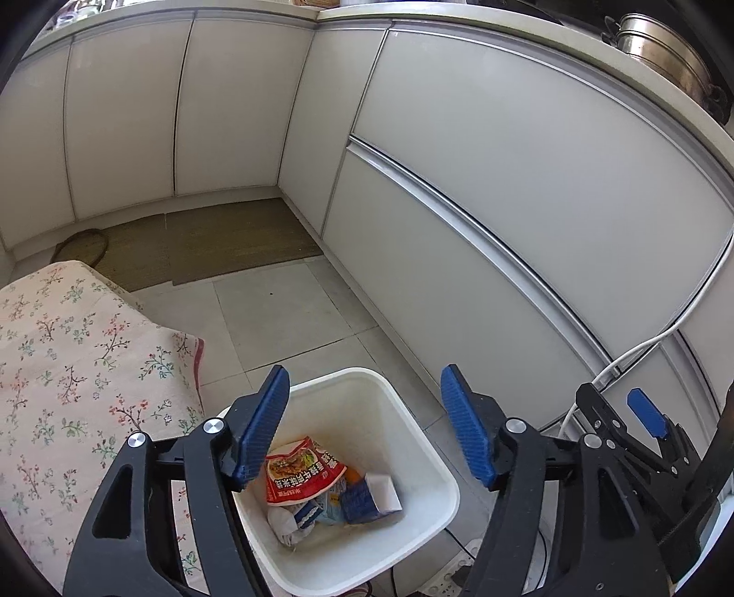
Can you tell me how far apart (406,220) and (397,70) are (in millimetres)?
333

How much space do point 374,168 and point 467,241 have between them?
276mm

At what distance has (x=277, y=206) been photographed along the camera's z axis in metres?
1.034

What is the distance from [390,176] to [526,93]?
1.056ft

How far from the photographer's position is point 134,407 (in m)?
0.210

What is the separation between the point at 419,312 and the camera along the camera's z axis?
57.8cm

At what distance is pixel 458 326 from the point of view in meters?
0.503

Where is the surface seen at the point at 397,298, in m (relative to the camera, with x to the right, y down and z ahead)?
(0.066, -0.005, 0.623)

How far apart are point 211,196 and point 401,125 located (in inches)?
29.48

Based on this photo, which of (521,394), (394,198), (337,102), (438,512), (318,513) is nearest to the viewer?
(438,512)

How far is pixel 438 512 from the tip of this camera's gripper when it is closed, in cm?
26.2

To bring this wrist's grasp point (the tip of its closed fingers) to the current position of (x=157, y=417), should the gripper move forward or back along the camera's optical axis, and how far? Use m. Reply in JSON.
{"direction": "forward", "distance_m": 0.085}

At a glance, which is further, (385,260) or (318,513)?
(385,260)

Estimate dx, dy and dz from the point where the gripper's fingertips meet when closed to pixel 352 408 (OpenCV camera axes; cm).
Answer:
(-2.1, 11.5, 24.2)

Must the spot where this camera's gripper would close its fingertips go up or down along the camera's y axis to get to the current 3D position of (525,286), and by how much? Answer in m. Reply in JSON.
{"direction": "up", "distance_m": 0.056}

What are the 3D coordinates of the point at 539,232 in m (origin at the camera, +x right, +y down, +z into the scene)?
(0.247, -0.098, 0.344)

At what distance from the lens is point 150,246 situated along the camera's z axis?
0.691m

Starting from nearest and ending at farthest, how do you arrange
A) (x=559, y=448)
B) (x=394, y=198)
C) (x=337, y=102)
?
(x=559, y=448) → (x=394, y=198) → (x=337, y=102)

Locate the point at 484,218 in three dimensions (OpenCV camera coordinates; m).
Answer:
(0.187, -0.130, 0.411)

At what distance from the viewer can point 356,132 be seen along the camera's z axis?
0.585 m

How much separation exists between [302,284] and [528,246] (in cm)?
60.4

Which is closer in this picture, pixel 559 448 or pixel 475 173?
pixel 559 448

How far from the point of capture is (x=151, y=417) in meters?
0.213

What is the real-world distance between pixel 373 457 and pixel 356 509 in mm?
92

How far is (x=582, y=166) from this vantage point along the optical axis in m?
0.261

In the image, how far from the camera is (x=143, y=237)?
2.310 ft
